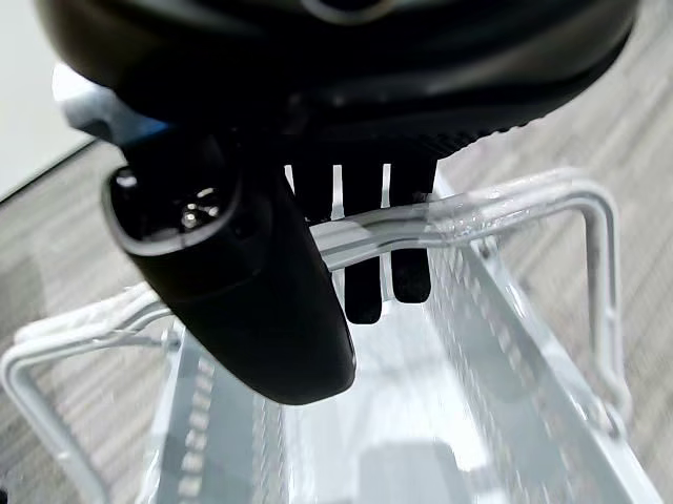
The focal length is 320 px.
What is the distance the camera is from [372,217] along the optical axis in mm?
104

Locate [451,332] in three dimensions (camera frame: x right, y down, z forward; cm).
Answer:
(11.3, 6.8, 31.0)

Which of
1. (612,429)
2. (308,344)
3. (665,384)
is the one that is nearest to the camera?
(308,344)

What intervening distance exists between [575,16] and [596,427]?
0.610 ft

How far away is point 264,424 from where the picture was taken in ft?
0.979

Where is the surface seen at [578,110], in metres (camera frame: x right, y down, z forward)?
(0.760, -0.476, 0.994)

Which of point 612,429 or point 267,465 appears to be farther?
point 267,465

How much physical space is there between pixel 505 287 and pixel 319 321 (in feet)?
0.603

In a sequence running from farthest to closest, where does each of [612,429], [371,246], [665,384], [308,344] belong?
[665,384] > [612,429] > [371,246] > [308,344]

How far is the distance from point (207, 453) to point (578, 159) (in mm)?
1072

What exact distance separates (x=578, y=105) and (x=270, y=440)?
128.7 centimetres

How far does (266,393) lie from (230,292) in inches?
1.68

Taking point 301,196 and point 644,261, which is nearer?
point 301,196

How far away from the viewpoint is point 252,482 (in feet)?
0.882

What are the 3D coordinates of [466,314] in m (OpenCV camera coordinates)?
(0.112, 0.045, 0.274)

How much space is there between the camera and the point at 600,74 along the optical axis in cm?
5.7

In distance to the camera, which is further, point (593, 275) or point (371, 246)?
point (593, 275)

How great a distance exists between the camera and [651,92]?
93.6cm

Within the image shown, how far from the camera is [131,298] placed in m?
0.133

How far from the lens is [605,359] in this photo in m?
0.168

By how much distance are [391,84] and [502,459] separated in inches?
12.71

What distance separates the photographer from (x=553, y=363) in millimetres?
177

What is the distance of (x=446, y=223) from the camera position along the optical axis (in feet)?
0.353
